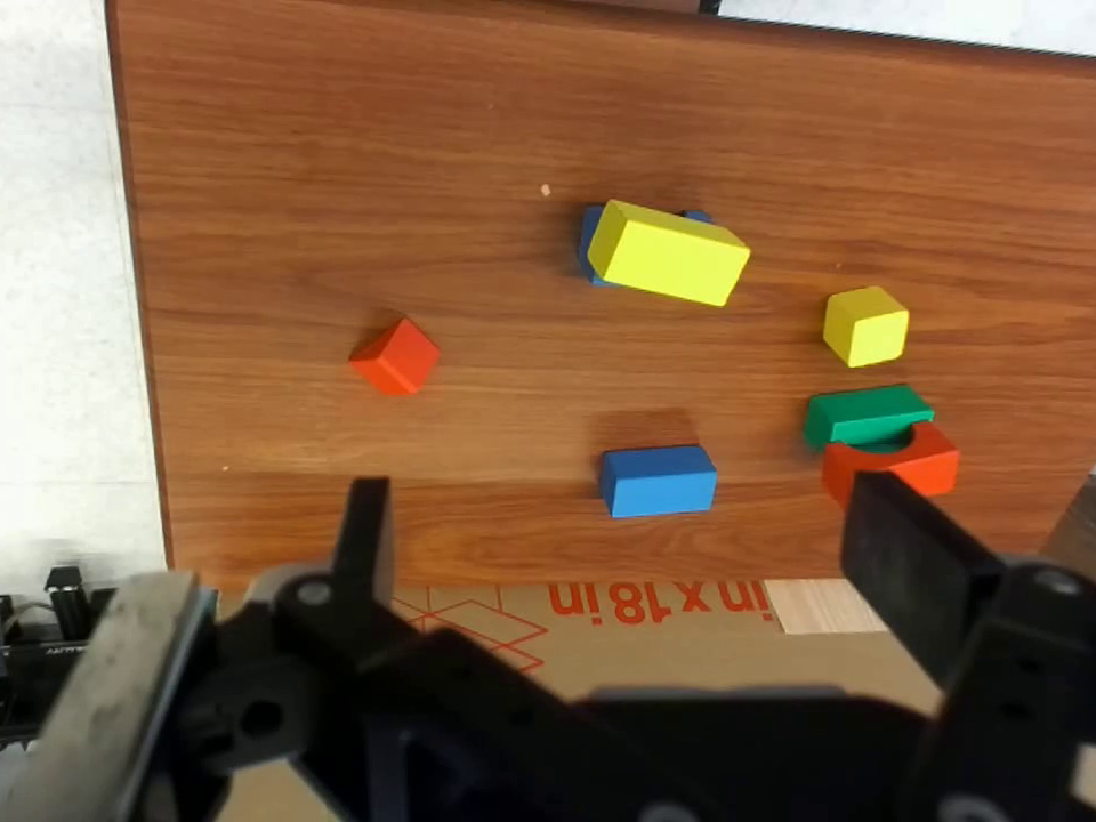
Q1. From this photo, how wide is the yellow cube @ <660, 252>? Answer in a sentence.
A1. It's about 35 mm across.

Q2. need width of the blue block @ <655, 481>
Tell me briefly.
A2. About 39 mm, judging by the image.

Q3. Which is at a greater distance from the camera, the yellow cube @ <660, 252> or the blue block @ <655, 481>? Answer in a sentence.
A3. It would be the blue block.

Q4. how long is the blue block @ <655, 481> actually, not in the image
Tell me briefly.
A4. Around 69 mm, longest side.

